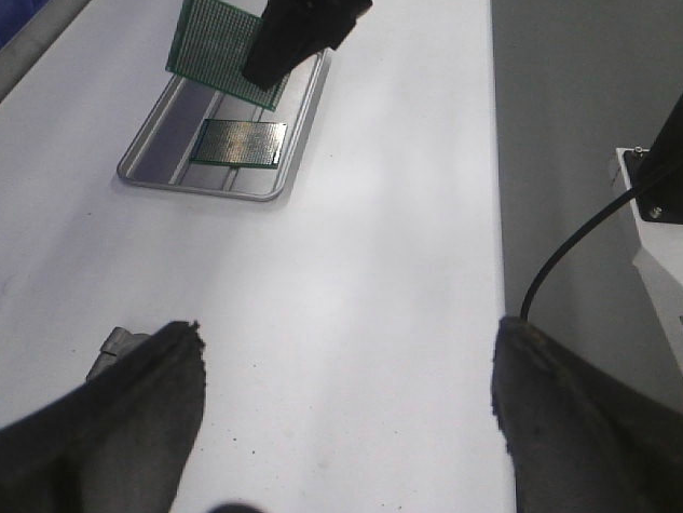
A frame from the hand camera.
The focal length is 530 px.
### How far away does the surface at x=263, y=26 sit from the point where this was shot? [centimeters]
33.4

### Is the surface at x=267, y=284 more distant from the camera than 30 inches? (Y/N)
N

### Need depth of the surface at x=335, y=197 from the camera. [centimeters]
44.9

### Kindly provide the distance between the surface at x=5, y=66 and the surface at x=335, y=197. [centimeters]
36.6

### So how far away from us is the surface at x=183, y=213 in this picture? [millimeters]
439

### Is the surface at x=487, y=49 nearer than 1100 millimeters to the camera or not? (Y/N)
Y

